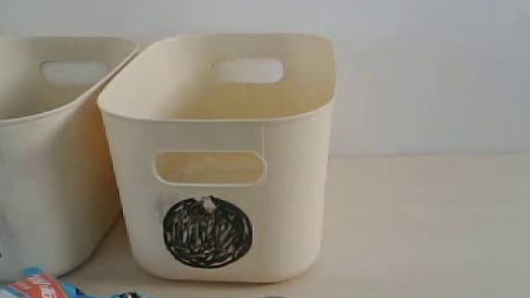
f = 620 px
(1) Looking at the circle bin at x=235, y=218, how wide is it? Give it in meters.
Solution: roughly 0.157 meters
